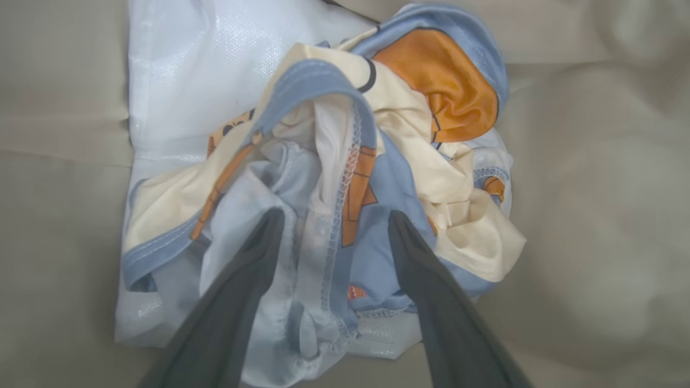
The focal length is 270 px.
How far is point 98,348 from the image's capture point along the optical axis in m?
0.137

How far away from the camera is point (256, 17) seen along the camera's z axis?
161 millimetres

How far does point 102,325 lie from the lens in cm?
14.6

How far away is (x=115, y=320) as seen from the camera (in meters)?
0.150

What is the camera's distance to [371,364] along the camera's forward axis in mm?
175

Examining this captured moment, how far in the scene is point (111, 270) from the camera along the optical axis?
169 mm

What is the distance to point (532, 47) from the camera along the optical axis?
0.219m
